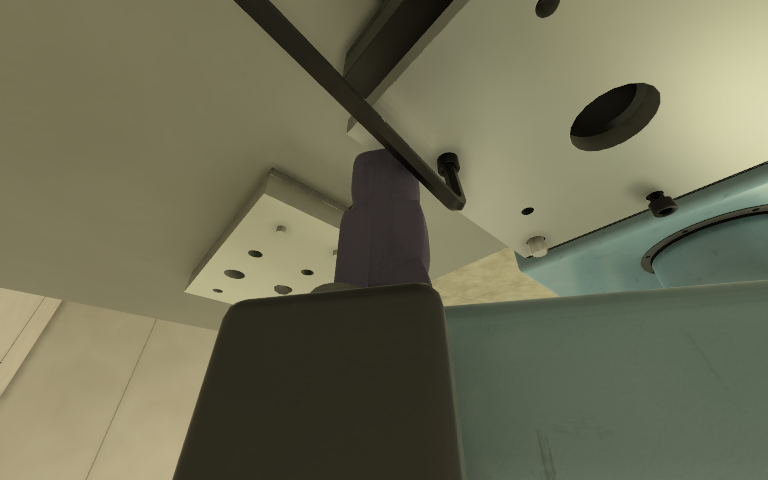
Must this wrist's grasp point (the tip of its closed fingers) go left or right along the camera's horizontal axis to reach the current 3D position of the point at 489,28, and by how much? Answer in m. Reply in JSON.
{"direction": "right", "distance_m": 0.031}

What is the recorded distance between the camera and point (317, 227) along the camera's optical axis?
0.25m

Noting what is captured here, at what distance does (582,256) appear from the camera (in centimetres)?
42.0

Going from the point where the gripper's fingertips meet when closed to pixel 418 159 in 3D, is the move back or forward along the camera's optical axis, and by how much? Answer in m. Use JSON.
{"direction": "back", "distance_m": 0.019}

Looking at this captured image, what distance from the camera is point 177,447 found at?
2.31 m

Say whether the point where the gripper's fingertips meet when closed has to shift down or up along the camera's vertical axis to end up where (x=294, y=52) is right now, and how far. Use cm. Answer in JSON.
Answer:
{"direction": "up", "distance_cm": 1.7}

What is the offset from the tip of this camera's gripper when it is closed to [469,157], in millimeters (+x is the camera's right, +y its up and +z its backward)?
(37, 8, -21)

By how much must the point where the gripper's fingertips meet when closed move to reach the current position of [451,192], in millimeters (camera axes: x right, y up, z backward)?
(22, -12, 10)

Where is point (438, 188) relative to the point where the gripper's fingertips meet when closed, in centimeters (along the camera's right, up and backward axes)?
(1.7, -1.2, 1.3)

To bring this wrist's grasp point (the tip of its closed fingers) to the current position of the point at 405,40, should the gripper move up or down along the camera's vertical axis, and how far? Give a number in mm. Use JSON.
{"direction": "up", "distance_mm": 60}

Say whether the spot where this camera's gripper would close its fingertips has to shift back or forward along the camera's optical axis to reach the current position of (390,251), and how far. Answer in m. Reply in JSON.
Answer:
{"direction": "back", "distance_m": 0.032}

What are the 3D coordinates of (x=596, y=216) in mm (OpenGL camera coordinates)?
(121, 13, -171)

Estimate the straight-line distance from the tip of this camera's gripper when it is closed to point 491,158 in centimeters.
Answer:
5.2

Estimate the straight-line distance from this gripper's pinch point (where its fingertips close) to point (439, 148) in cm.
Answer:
3.0

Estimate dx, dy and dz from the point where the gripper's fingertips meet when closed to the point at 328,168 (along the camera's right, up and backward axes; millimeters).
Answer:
(-45, 27, -120)

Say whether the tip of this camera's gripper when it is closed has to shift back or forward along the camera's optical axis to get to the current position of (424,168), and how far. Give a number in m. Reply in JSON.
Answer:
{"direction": "back", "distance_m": 0.018}

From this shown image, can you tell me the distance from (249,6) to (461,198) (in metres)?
0.08

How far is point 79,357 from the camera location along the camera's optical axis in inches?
85.08
